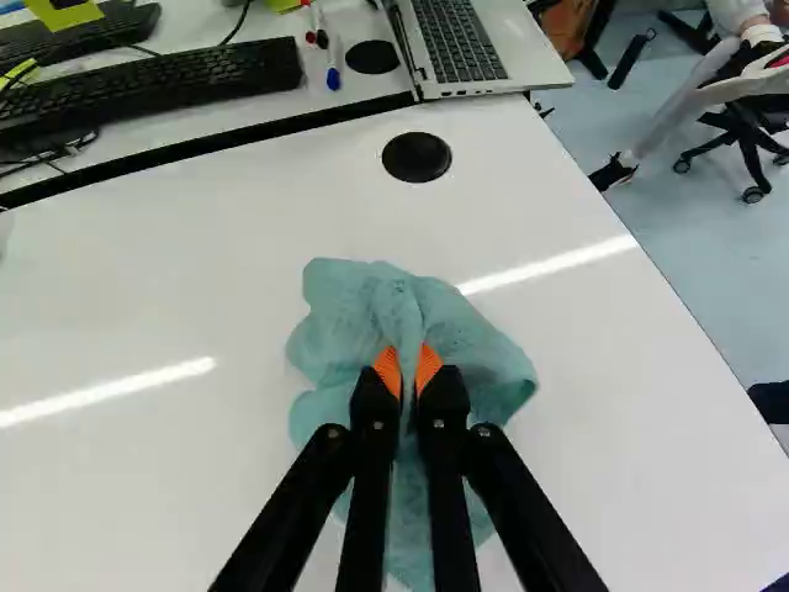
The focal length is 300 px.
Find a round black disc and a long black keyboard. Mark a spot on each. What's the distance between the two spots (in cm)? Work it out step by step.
Round black disc: at (418, 156), depth ≈ 37.4 cm
Long black keyboard: at (149, 90), depth ≈ 37.8 cm
Difference in the image plane ≈ 36.6 cm
Depth difference = 37.8 - 37.4 = 0.4 cm
Straight-line distance = √(difference in the image plane² + depth difference²) = √(36.6² + 0.4²) = 36.6 cm
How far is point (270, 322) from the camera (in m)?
0.29
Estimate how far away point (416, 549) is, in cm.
15.7
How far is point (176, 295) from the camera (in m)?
0.30
